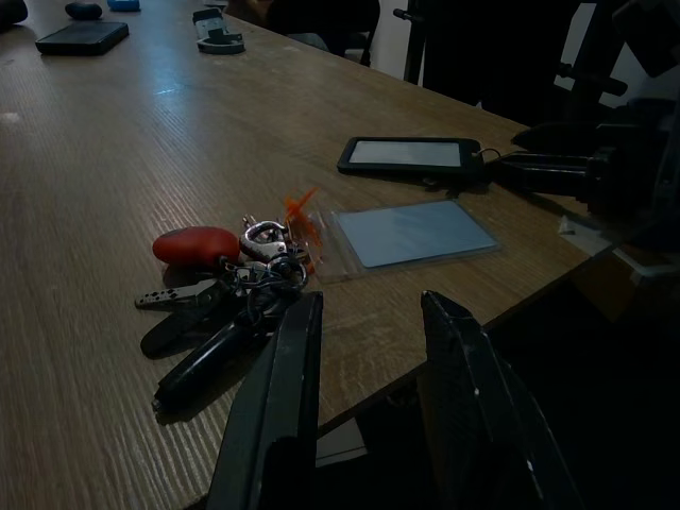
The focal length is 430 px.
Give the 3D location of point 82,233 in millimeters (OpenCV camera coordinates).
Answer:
(-152, -13, 247)

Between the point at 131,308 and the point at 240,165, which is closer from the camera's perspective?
the point at 131,308

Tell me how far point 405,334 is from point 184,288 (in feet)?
0.355

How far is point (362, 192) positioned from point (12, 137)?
296 millimetres

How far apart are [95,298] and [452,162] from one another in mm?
256

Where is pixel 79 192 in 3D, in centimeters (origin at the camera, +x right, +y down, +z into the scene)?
(-17.7, -4.1, 28.4)

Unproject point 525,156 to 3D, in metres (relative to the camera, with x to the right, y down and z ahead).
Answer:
(0.131, -0.071, 0.307)

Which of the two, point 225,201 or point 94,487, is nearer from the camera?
point 94,487

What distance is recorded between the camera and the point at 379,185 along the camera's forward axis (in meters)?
0.315

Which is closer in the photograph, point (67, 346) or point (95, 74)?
point (67, 346)

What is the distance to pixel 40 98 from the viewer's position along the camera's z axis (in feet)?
1.399

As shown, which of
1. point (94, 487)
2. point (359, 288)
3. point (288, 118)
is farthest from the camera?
point (288, 118)

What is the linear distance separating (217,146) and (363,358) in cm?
24.1

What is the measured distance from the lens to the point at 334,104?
456 mm

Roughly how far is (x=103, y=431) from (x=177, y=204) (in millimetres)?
157

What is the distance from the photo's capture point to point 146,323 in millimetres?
196

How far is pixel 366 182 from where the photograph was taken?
31.6 cm

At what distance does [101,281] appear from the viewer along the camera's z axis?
216 mm

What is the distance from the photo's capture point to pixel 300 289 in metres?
0.200

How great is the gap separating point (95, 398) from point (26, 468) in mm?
29

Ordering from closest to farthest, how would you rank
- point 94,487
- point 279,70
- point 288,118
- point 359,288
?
point 94,487, point 359,288, point 288,118, point 279,70

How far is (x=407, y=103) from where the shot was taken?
0.473 meters

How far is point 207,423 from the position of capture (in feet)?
0.524
